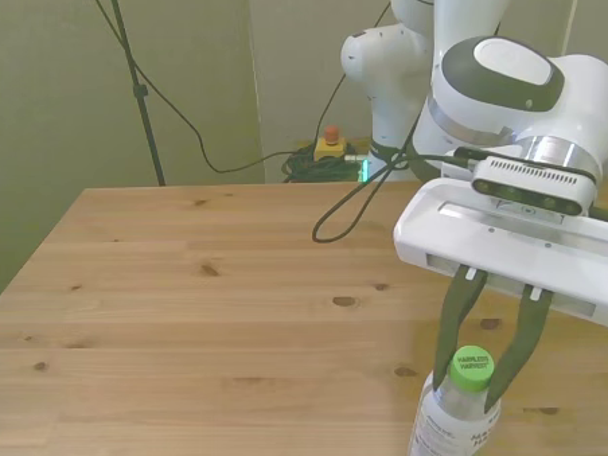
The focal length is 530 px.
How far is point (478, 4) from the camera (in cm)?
61.2
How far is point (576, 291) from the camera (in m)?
0.383
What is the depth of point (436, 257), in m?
0.455
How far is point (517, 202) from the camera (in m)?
0.428
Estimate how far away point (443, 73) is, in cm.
47.7
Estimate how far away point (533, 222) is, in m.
0.429
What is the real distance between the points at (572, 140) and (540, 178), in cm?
5.1
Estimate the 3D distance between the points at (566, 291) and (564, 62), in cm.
23.1
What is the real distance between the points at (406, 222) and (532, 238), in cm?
10.1
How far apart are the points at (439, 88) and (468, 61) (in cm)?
3.5
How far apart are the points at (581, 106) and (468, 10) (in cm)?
22.1
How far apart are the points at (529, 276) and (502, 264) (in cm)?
2.2
